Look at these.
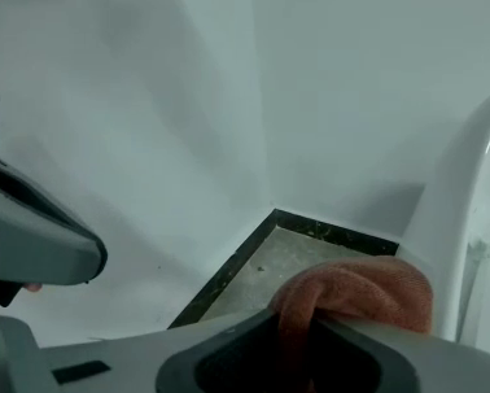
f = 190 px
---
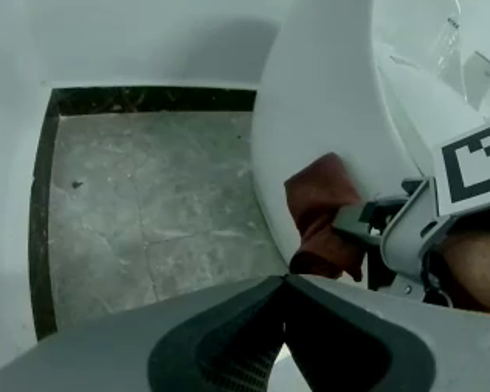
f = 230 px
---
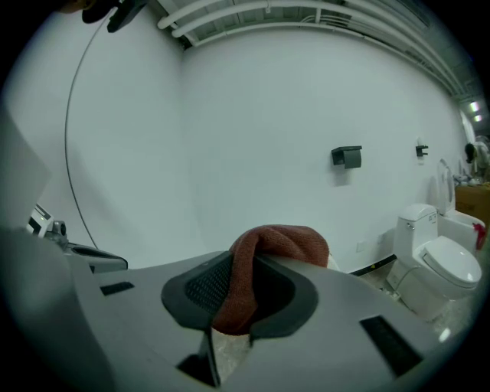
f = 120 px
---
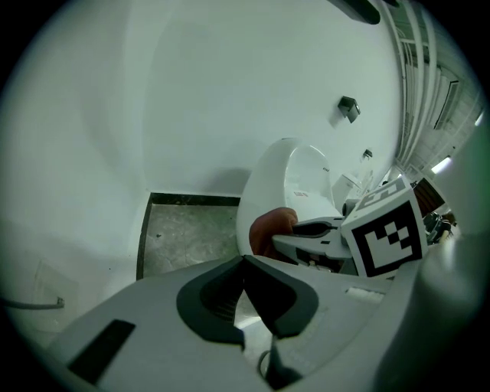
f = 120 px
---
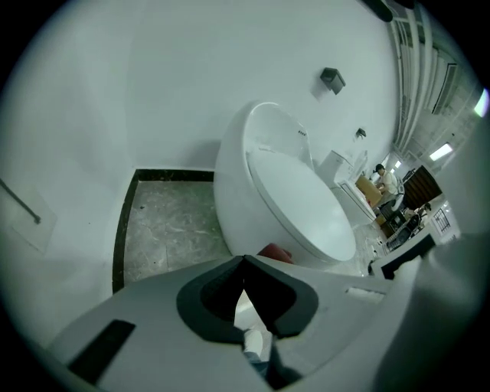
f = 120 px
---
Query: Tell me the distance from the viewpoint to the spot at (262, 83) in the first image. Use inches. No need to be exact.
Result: 23
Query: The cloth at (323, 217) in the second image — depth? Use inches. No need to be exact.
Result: 10
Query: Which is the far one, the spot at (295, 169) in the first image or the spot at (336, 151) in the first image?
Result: spot at (295, 169) in the first image
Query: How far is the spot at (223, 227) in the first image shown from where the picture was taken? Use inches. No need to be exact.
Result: 24
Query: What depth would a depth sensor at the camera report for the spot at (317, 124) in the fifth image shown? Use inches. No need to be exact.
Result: 32
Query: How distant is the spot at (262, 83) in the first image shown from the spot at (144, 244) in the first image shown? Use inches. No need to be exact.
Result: 22
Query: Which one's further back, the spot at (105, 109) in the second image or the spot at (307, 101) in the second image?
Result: spot at (105, 109) in the second image
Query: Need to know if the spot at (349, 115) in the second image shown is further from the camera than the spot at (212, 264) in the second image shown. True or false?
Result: False.
